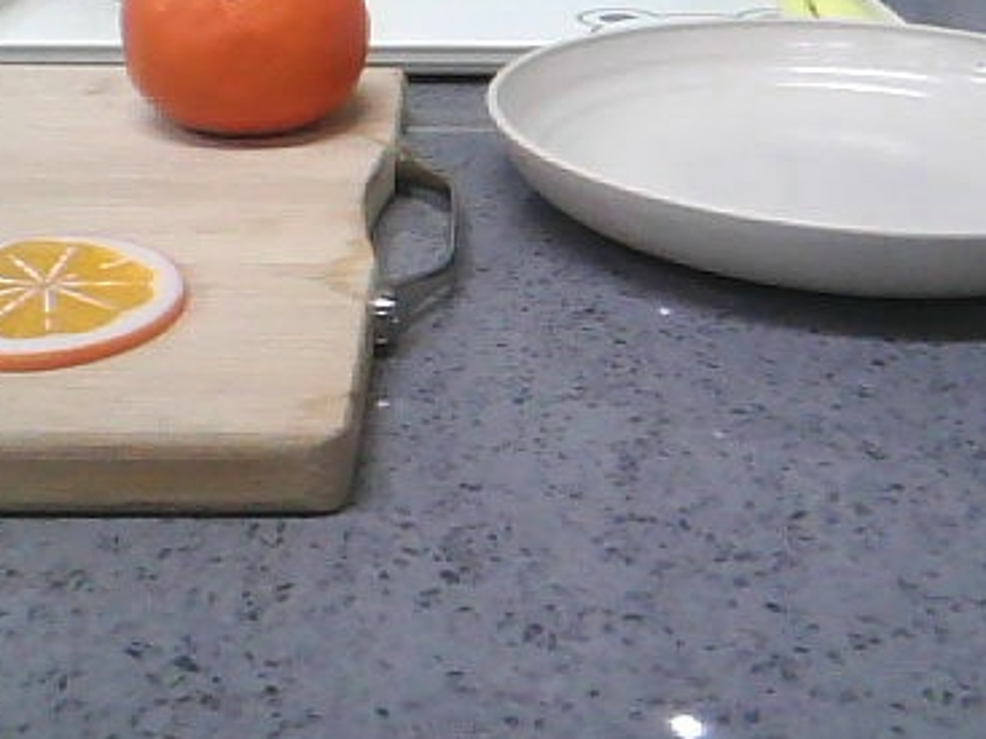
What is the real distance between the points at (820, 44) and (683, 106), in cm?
5.6
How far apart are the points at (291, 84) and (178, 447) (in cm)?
15.7
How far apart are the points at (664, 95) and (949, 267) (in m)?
0.173
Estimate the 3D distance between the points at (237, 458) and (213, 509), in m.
0.011
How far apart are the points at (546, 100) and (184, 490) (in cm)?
22.6
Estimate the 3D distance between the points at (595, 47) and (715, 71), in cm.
4.6
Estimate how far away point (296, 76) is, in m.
0.362
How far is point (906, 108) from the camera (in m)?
0.438
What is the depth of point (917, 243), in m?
0.284
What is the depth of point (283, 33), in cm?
35.7
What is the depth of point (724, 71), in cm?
45.6
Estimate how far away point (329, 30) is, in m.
0.365
